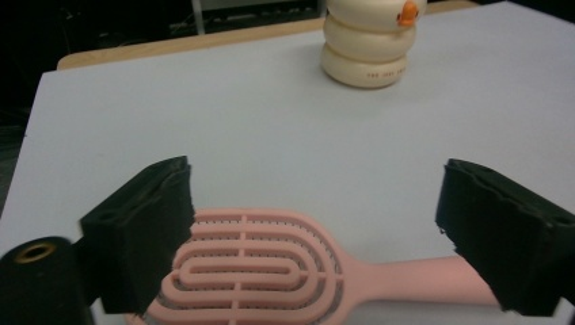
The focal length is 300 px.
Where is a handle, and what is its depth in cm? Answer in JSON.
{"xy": [434, 280], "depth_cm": 15.3}
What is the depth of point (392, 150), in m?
0.267
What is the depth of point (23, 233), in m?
0.200
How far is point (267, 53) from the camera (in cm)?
40.0
